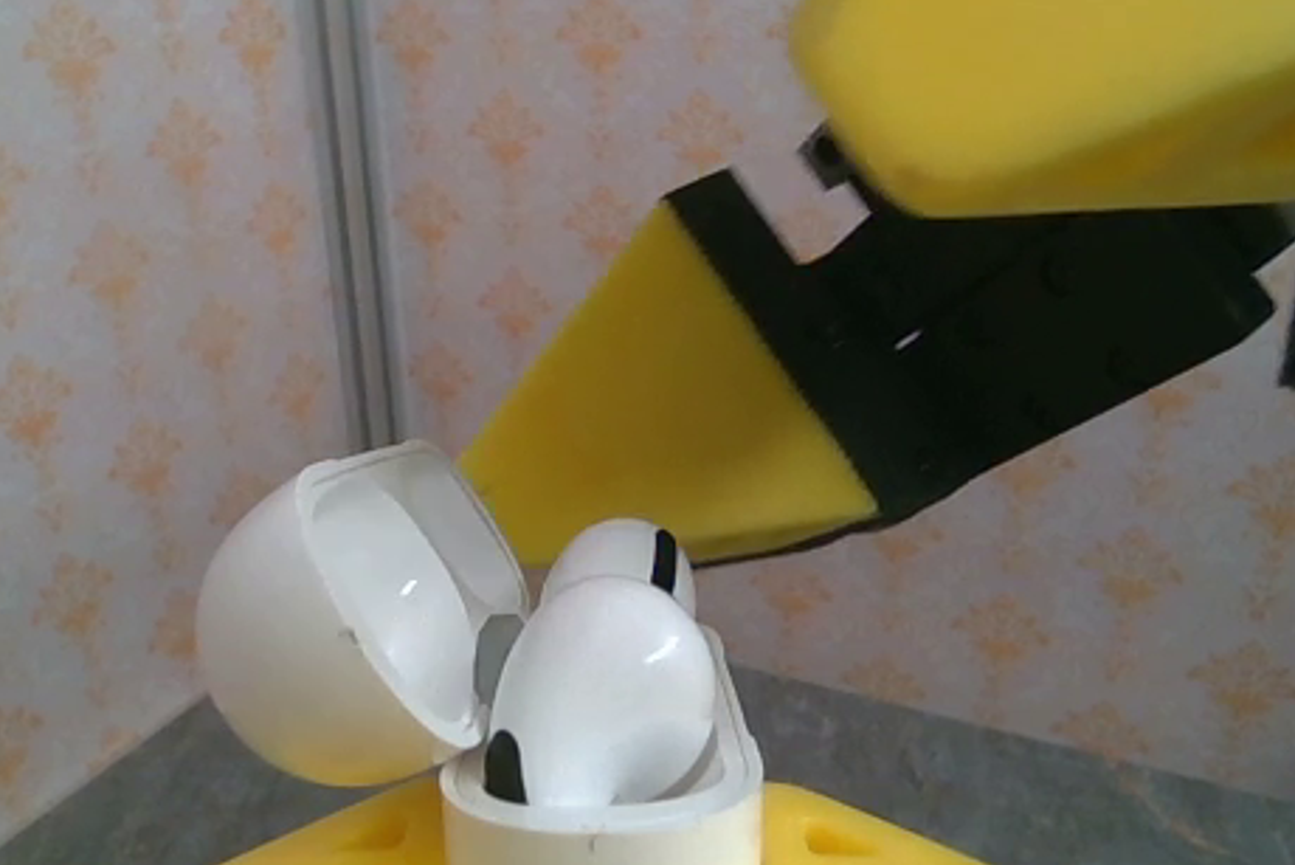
true width of the white earbud at [603, 700] - 0.5 inches
